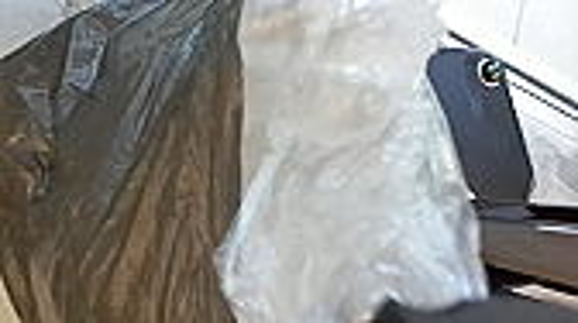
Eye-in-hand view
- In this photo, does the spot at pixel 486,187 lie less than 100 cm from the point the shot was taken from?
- Yes.
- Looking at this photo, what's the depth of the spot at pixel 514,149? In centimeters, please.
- About 57.2 cm.
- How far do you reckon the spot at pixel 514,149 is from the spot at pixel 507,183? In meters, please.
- About 0.066 m.
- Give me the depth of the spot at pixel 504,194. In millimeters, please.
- About 561 mm.
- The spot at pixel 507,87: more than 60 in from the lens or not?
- No.
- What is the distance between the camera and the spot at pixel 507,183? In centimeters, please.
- About 56.3 cm.
